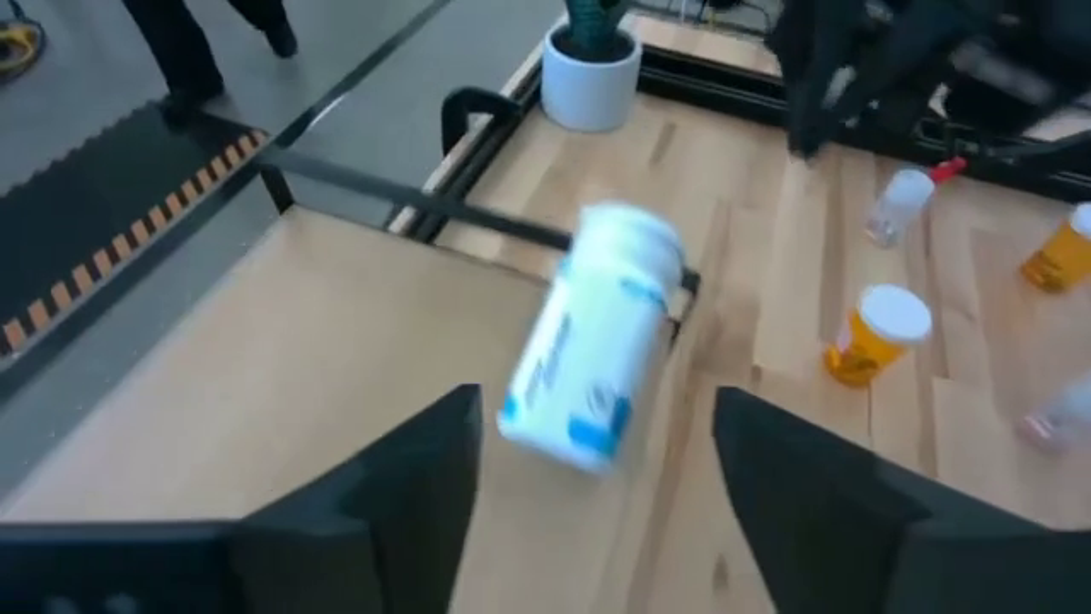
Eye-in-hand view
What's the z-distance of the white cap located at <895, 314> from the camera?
Approx. 35.9 centimetres.
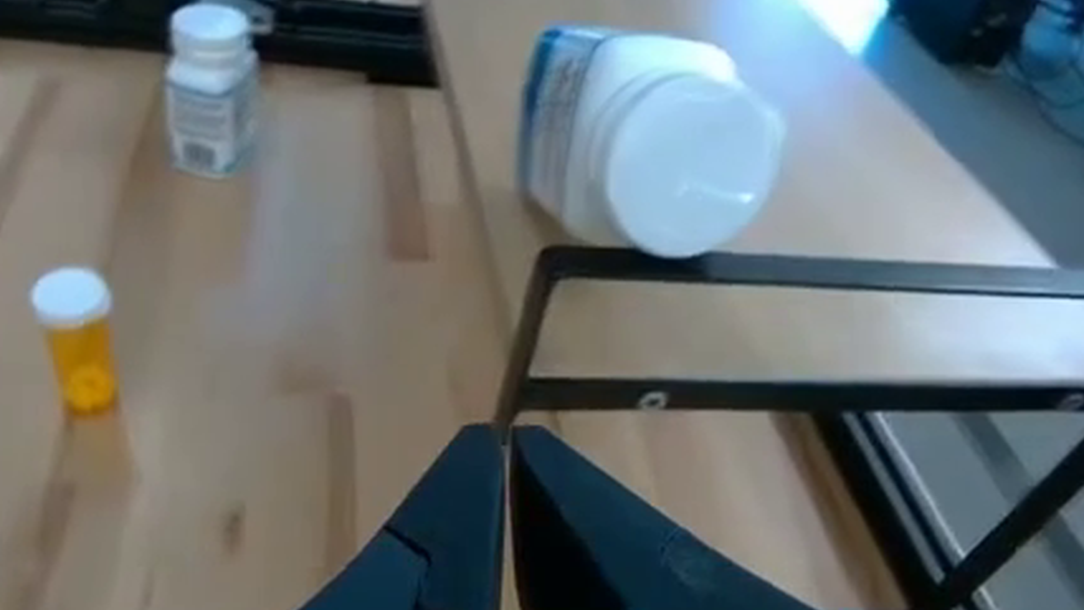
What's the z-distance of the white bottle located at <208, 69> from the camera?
Approx. 42.7 centimetres.
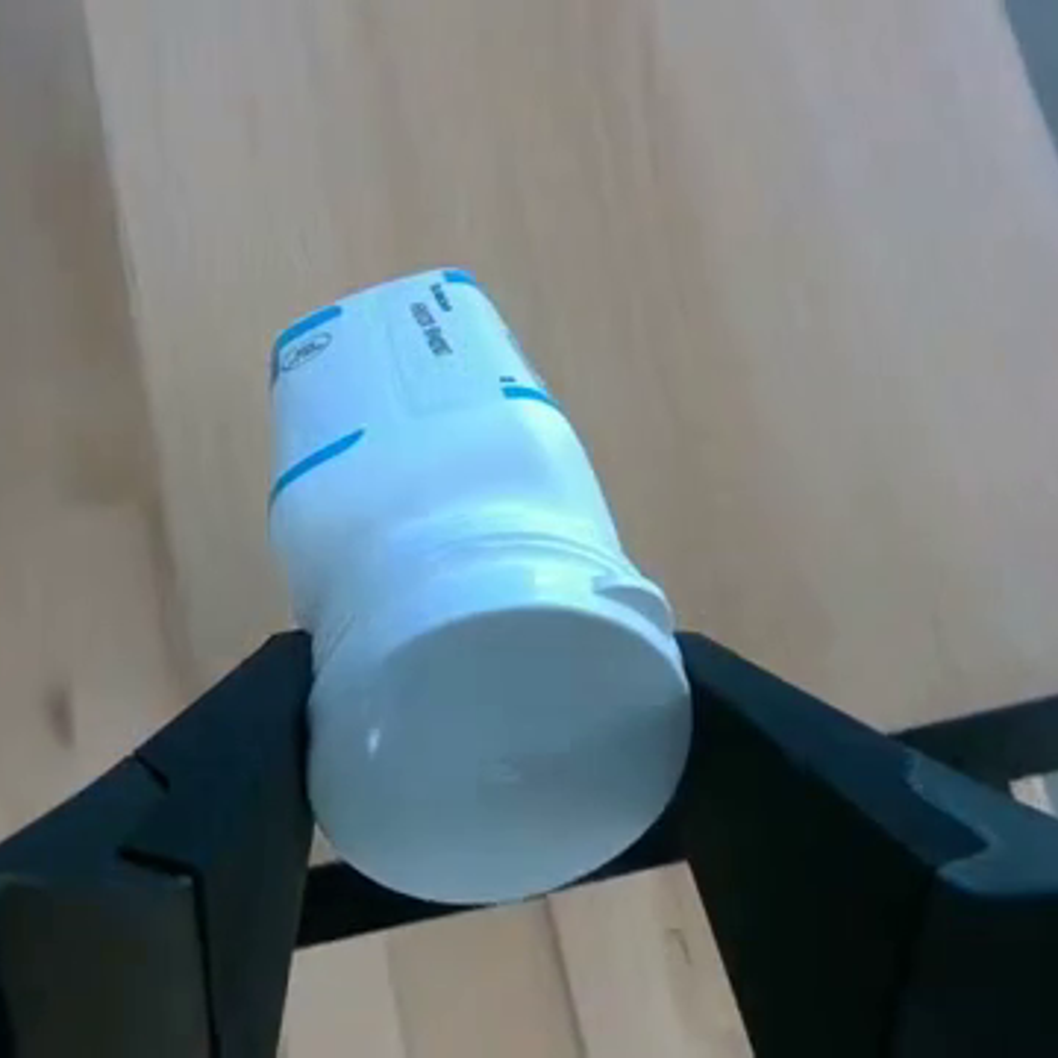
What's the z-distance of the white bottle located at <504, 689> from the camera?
Approx. 8.9 centimetres.
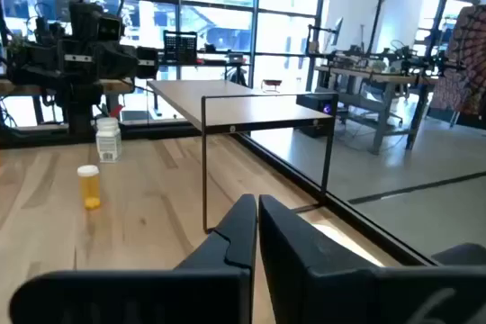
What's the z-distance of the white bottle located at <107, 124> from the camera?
Approx. 56.5 centimetres.
